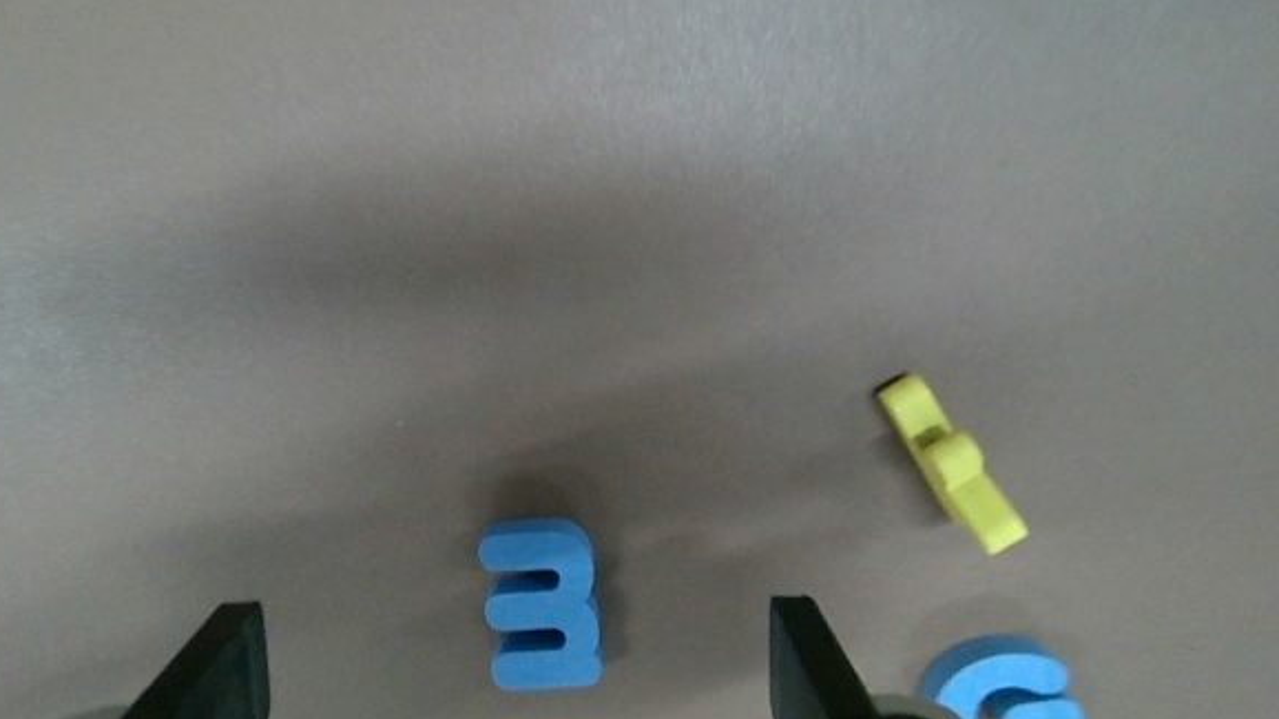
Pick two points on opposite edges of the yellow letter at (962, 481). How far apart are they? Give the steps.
Actual size: about 3.8 cm
Opposite edges: (898, 376), (1004, 550)
Size in pixels = sqrt((1004 - 898)^2 + (550 - 376)^2) = 204 px
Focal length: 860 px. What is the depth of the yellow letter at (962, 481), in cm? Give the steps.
Depth = focal length * actual size / size in pixels = 860 * 3.8 / 204 = 16.0 cm
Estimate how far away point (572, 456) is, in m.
0.182
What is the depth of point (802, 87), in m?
0.168
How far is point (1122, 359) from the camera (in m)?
0.174
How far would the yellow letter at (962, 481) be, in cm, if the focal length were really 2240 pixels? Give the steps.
Depth = focal length * actual size / size in pixels = 2240 * 3.8 / 204 = 41.7 cm
